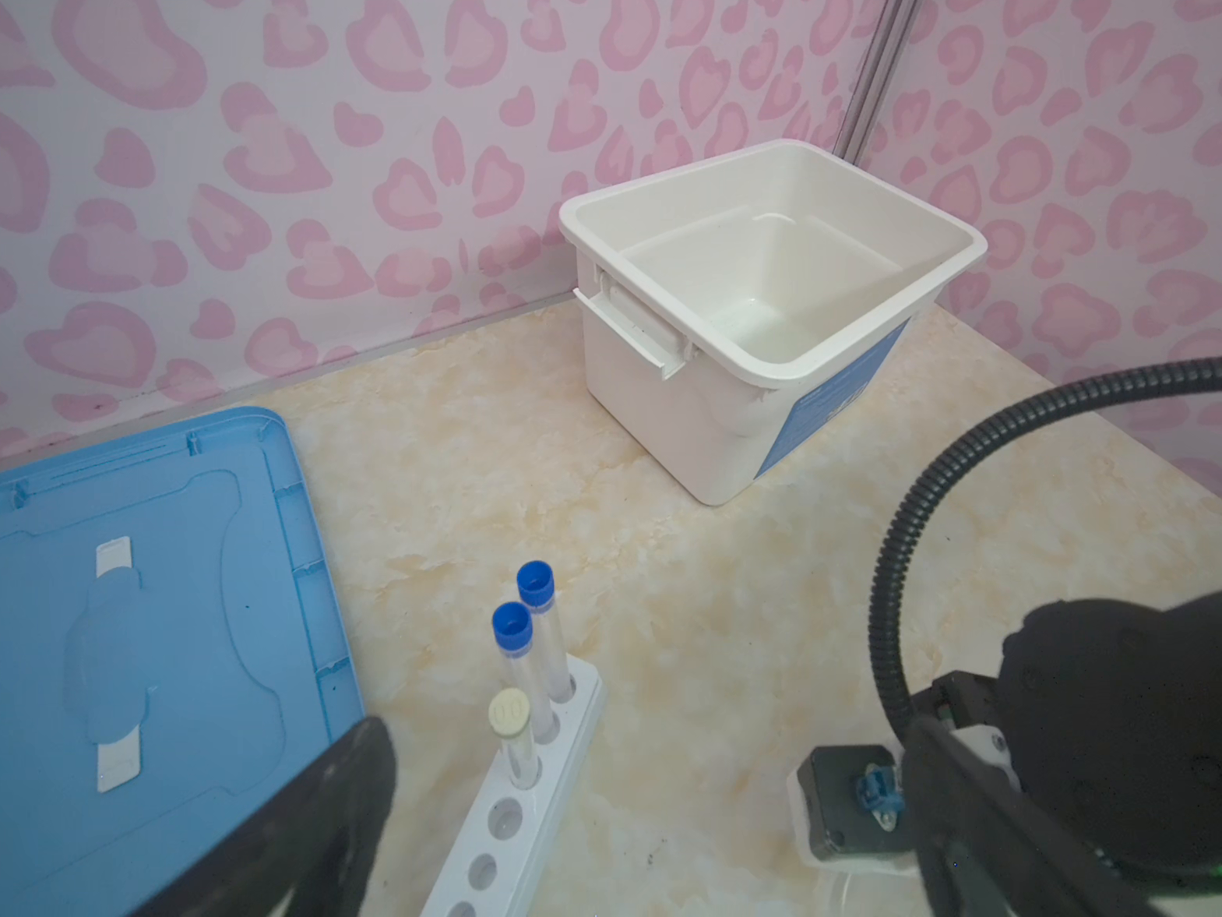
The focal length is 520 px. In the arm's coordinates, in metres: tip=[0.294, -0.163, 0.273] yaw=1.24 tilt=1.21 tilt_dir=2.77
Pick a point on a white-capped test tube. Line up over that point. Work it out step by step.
White-capped test tube: at (508, 707)
Where the gripper would land: (579, 895)
Offset right in the picture: about -0.036 m
Offset up in the picture: about 0.040 m
Picture right, in the arm's axes = (cos(yaw), sin(yaw)) = (cos(1.24), sin(1.24)) = (0.325, 0.946)
Picture up, in the arm's axes = (-sin(yaw), cos(yaw)) = (-0.946, 0.325)
Move = offset right * picture right + offset up * picture up = -0.036 * (0.325, 0.946) + 0.040 * (-0.946, 0.325) = (-0.050, -0.021) m
Target = tip + move = (0.294, -0.163) + (-0.050, -0.021) = (0.244, -0.184) m
Length of the move = sqrt((-0.050)^2 + (-0.021)^2) = 0.054 m
Lined up before the move (within 0.02 m)? 0.054 >= 0.02, so no
